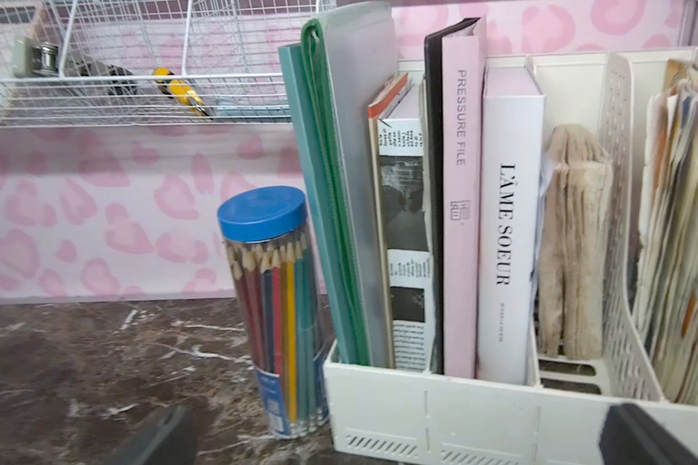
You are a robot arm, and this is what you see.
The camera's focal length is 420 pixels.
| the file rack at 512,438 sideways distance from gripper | 89mm to the right. |
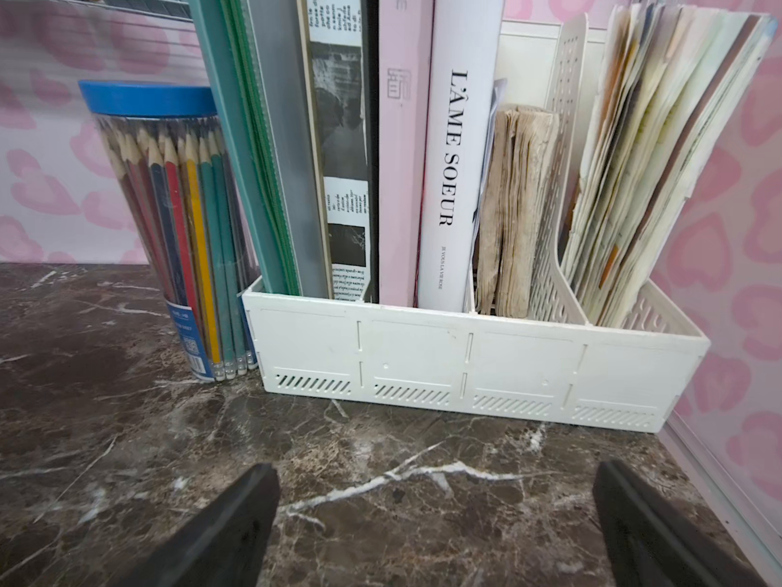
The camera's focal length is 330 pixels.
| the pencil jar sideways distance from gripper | 169mm to the left. |
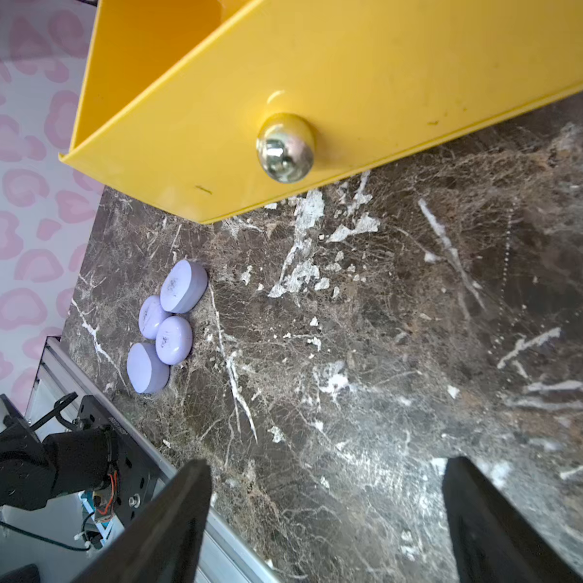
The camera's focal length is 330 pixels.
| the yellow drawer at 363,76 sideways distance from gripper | 12mm to the right. |
